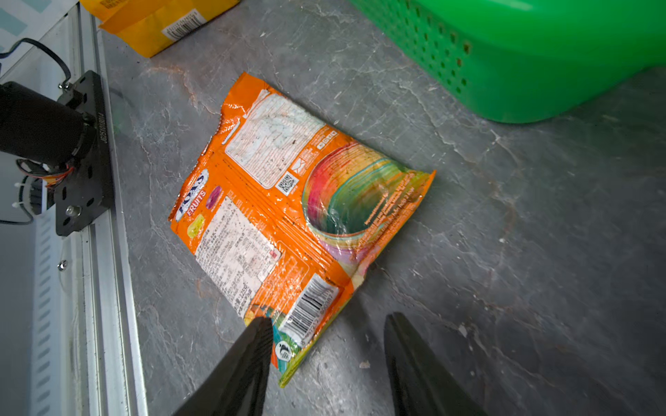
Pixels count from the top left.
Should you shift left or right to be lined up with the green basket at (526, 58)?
right

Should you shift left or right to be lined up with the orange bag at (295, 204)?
left

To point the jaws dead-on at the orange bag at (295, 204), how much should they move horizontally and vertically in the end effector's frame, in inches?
left: 0.8 in, up: 1.0 in

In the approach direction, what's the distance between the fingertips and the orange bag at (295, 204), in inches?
2.4 in

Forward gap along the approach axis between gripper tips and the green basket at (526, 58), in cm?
3.4 cm

